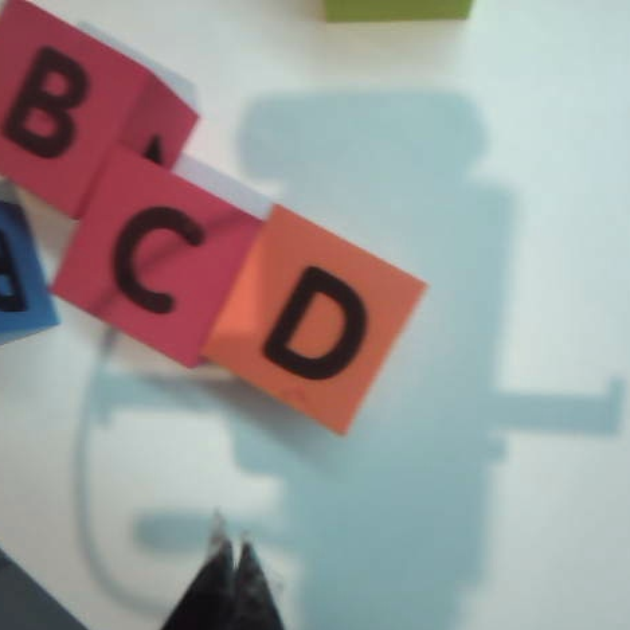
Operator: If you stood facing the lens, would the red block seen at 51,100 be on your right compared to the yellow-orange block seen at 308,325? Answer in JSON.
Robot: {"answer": "yes"}
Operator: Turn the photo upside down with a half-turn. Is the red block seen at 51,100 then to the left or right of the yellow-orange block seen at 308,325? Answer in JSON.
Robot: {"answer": "right"}
